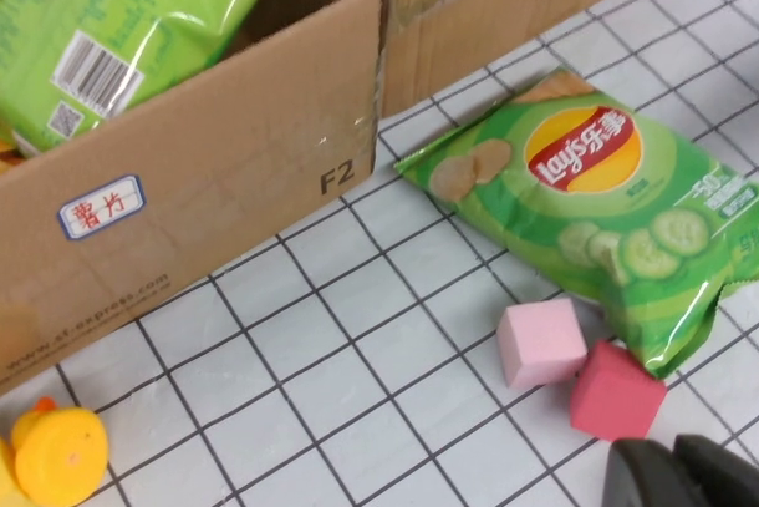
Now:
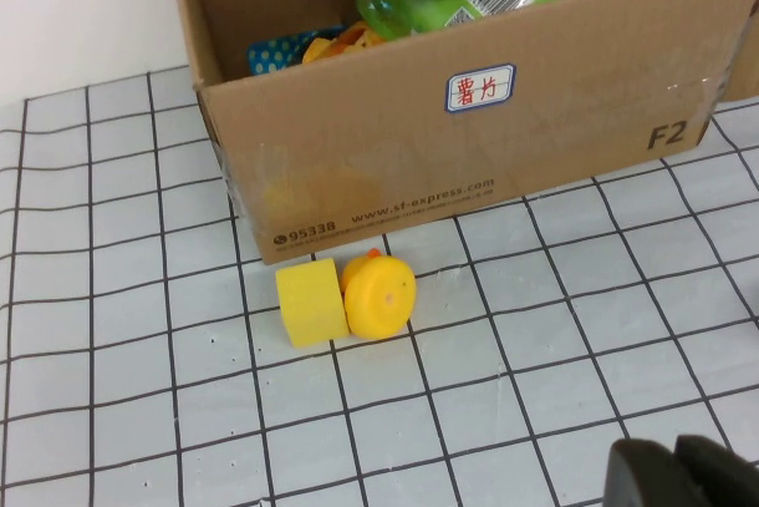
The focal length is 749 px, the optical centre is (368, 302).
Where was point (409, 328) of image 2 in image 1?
[112, 474]
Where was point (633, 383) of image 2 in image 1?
[362, 461]
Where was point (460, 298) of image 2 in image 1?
[163, 418]
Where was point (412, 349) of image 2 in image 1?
[120, 499]
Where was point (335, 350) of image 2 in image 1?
out of view
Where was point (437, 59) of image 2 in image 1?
[30, 198]
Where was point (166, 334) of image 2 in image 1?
out of view
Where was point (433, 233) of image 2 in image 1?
[116, 346]
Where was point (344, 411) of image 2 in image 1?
out of view
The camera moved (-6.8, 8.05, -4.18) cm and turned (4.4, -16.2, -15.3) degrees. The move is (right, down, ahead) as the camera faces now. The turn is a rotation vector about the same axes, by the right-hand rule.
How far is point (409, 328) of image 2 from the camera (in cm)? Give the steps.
In image 1: (112, 474)
Lens distortion: small
Without the rotation = (112, 474) rotated by (-4.4, 16.2, 15.3) degrees = (287, 479)
Disparity in y = 479 - 328 = 151 px
Pixels from centre = 479 - 302 = 177 px
Depth = (focal length * move down - pixels from centre * move ahead) / disparity = (749 * 8.05 - 177 * (-4.18)) / 151 = (6029.45 - (-739.86)) / 151 = 6769.31 / 151 = 44.8 cm
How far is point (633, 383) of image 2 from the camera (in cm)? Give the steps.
In image 1: (362, 461)
Lens distortion: small
Without the rotation = (362, 461) rotated by (-4.4, 16.2, 15.3) degrees = (526, 549)
Disparity in y = 549 - 383 = 166 px
Pixels from centre = 549 - 302 = 247 px
Depth = (focal length * move down - pixels from centre * move ahead) / disparity = (749 * 8.05 - 247 * (-4.18)) / 166 = (6029.45 - (-1032.46)) / 166 = 7061.91 / 166 = 42.5 cm
